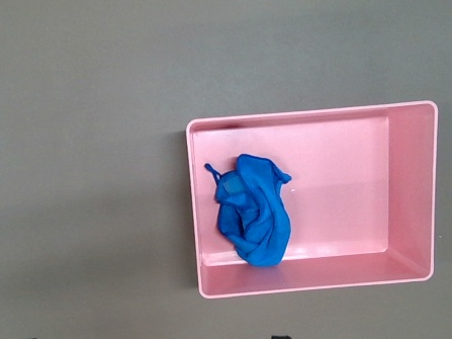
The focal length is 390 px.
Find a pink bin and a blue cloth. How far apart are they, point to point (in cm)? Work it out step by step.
Pink bin: pixel (359, 195), depth ≈ 61.2 cm
Blue cloth: pixel (252, 220), depth ≈ 58.6 cm
Gap in the image plane ≈ 17.7 cm
Depth gap = 61.2 - 58.6 = 2.6 cm
Distance = √(gap in the image plane² + depth gap²) = √(17.7² + 2.6²) = 17.9 cm
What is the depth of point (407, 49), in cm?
57.7
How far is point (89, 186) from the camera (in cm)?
61.4
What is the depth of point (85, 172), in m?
0.61
